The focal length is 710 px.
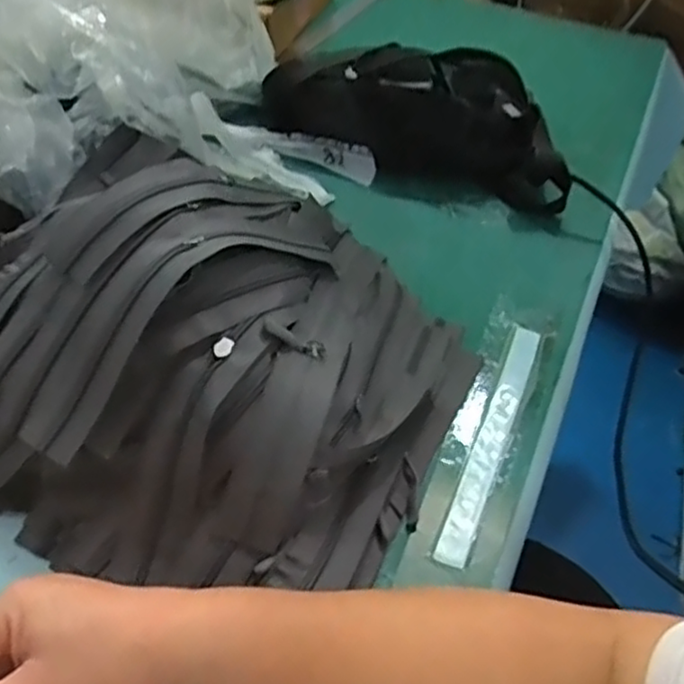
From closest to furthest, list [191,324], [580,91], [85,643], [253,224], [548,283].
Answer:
[85,643]
[191,324]
[253,224]
[548,283]
[580,91]

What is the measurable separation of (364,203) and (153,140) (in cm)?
20.3

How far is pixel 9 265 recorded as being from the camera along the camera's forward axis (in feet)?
1.55

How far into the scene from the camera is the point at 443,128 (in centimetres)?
69.2

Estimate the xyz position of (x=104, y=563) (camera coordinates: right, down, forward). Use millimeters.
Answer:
(-134, 125, 402)

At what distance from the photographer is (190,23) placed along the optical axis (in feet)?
2.02

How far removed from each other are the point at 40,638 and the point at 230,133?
517mm

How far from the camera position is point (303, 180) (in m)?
0.67

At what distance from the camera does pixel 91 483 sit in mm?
397

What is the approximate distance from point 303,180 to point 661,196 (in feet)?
3.27

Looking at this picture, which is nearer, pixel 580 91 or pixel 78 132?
pixel 78 132

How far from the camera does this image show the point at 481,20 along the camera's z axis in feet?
3.64

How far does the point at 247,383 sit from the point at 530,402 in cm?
21.5

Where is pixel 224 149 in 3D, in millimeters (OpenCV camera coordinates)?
(-116, -190, 703)

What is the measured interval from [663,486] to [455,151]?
0.94 metres

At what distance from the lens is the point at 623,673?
12.40 inches

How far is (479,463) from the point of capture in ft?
1.54

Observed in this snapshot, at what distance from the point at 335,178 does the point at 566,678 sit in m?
0.50

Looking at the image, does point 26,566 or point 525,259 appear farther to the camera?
point 525,259

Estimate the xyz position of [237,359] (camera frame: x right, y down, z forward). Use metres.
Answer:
(-0.060, 0.010, 0.406)

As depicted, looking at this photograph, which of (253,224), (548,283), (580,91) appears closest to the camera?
(253,224)

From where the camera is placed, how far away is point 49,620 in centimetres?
30.6

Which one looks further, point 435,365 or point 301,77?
point 301,77
